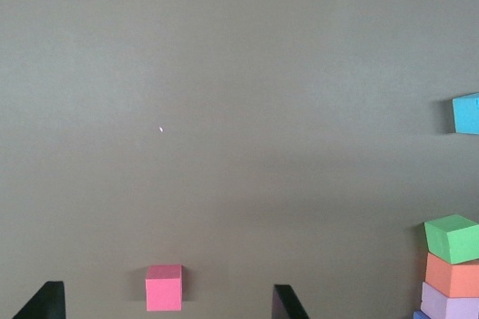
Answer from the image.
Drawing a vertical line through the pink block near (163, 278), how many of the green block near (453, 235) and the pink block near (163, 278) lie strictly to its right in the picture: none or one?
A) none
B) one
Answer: B
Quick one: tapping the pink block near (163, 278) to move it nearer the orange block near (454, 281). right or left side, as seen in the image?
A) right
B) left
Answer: B
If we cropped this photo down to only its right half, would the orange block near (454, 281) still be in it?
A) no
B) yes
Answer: B
